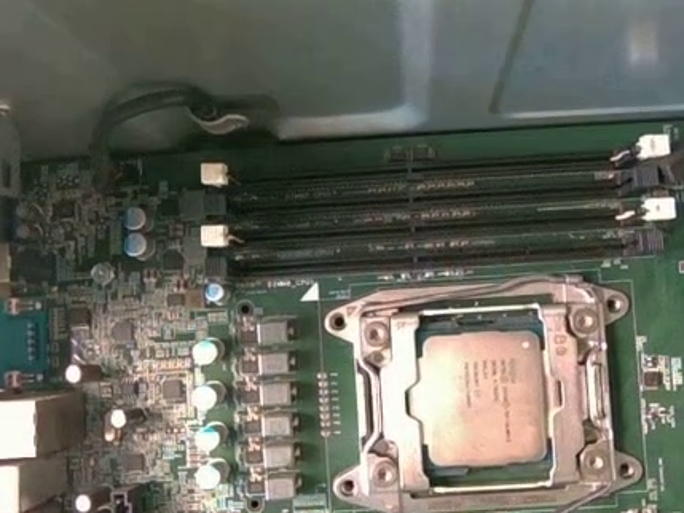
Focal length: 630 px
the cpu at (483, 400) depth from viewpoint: 20 centimetres
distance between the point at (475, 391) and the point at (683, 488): 8 centimetres
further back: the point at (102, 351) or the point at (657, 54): the point at (102, 351)
